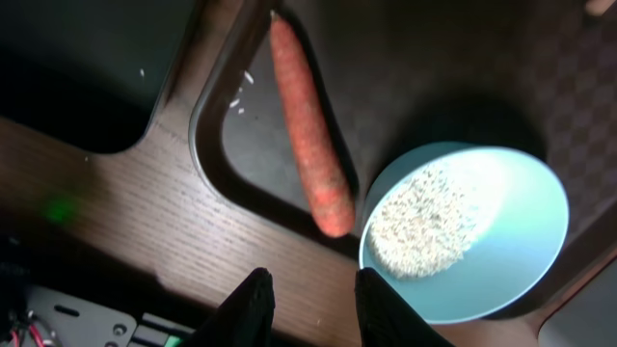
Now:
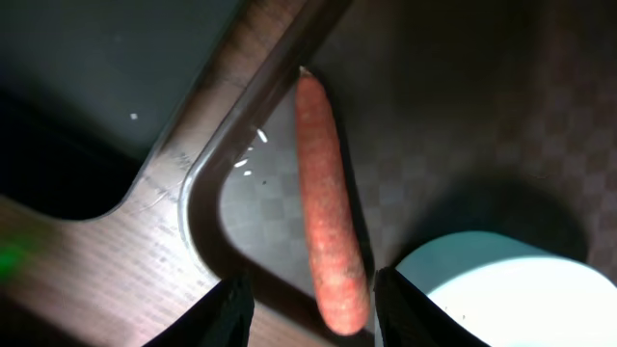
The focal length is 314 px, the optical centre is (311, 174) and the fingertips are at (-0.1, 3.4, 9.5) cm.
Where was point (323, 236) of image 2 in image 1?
[307, 154]
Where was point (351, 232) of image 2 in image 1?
[330, 148]
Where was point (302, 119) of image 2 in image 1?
[277, 56]
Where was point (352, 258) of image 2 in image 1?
[333, 170]
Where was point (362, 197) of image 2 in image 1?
[339, 122]
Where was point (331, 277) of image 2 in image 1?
[317, 187]
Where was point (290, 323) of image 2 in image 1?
[296, 236]
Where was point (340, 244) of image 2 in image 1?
[322, 158]
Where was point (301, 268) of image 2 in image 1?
[296, 189]
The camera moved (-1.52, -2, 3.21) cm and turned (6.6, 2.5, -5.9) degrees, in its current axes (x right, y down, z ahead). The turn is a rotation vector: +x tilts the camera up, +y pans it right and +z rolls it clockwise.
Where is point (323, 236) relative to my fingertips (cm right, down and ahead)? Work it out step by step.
In image 1: (307, 154)
Lens distortion: small
With the camera's turn undone = (307, 154) rotated by (-6.6, -2.5, 5.9) degrees = (294, 189)
Parallax in y = 189 - 236 = -47 px
Pixels from centre = 189 - 174 = 15 px
Depth = (focal length * move down - pixels from centre * move ahead) / parallax = (314 * (-2) - 15 * 3.21) / (-47) = (-628 - 48.15) / (-47) = -676.15 / (-47) = 14.4 cm
Right of the camera = (x - centre x) * depth / focal length = (323 - 311) * 14.4 / 314 = 0.6 cm
Down from the camera = (y - centre y) * depth / focal length = (236 - 174) * 14.4 / 314 = 2.8 cm
From the fingertips = (right, down, depth) - fingertips = (0.6, 2.8, 14.4) - (-0.1, 3.4, 9.5) = (0.7, -0.6, 4.9) cm
Between the fingers? no
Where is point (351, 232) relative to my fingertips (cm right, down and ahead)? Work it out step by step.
In image 1: (330, 148)
Lens distortion: small
With the camera's turn undone = (330, 148) rotated by (-6.6, -2.5, 5.9) degrees = (317, 186)
Parallax in y = 186 - 232 = -46 px
Pixels from centre = 186 - 174 = 12 px
Depth = (focal length * move down - pixels from centre * move ahead) / parallax = (314 * (-2) - 12 * 3.21) / (-46) = (-628 - 38.52) / (-46) = -666.52 / (-46) = 14.5 cm
Right of the camera = (x - centre x) * depth / focal length = (351 - 311) * 14.5 / 314 = 1.8 cm
Down from the camera = (y - centre y) * depth / focal length = (232 - 174) * 14.5 / 314 = 2.7 cm
From the fingertips = (right, down, depth) - fingertips = (1.8, 2.7, 14.5) - (-0.1, 3.4, 9.5) = (1.9, -0.7, 5.0) cm
Between the fingers? no
